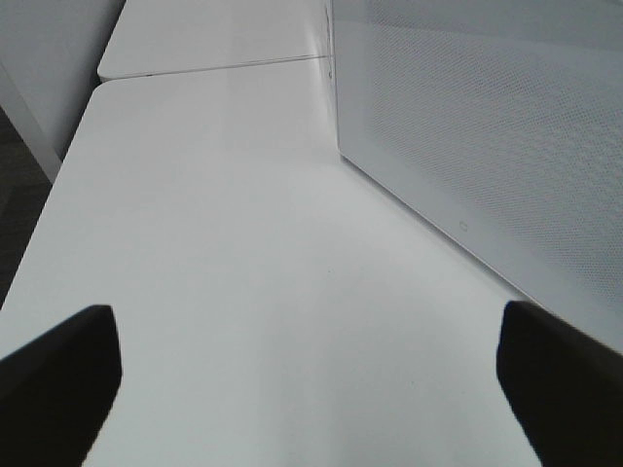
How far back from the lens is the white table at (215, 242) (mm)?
471 millimetres

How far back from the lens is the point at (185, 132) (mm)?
596 millimetres

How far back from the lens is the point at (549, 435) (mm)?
101 millimetres

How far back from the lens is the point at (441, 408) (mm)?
345 millimetres

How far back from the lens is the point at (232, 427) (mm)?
350 millimetres

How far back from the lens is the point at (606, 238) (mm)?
298 millimetres

